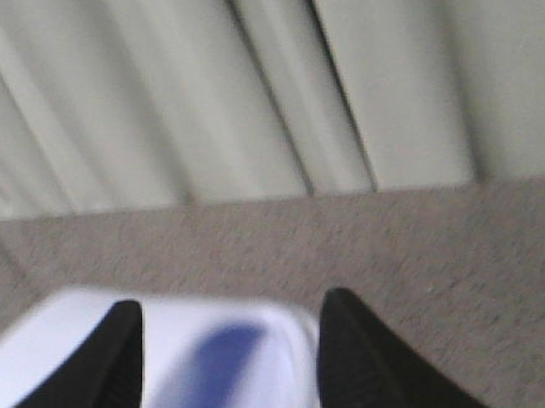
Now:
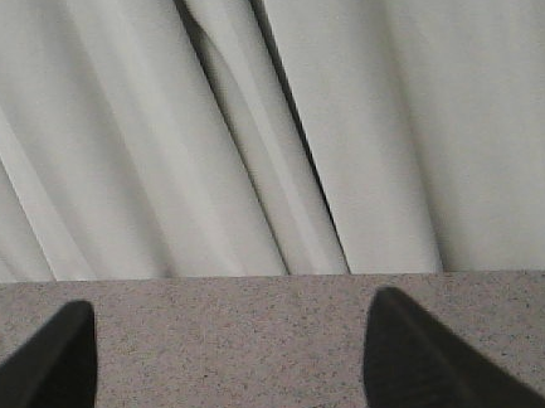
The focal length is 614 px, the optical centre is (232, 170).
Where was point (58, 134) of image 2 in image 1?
[62, 57]
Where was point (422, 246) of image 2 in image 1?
[455, 157]
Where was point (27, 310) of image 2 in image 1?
[48, 241]
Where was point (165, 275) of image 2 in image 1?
[185, 201]
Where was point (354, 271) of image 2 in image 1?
[381, 182]
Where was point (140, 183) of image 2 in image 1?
[152, 106]
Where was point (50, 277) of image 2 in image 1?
[69, 208]
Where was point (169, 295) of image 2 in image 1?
[189, 221]
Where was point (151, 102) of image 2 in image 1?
[156, 16]
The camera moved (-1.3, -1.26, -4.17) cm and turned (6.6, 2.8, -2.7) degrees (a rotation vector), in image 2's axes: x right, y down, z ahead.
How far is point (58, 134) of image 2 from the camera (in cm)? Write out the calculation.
Match in image 1: (62, 57)
Lens distortion: small
Without the rotation = (62, 57) rotated by (-6.6, -2.8, 2.7) degrees = (36, 119)
Shift in x = 36 − 58 = -22 px
Pixels from centre = 36 − 232 = -196 px
Depth = (focal length × move right − pixels from centre × move ahead) / shift = (614 × (-1.3) − (-196) × (-4.17)) / (-22) = (-798.2 − 817.32) / (-22) = -1615.52 / (-22) = 73.4 cm
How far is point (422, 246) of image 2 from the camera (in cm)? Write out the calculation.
Match in image 1: (455, 157)
Lens distortion: small
Without the rotation = (455, 157) rotated by (-6.6, -2.8, 2.7) degrees = (421, 237)
Shift in y = 237 − 246 = -9 px, too small to triangulate
Depth by eye ≈ 61.5 cm
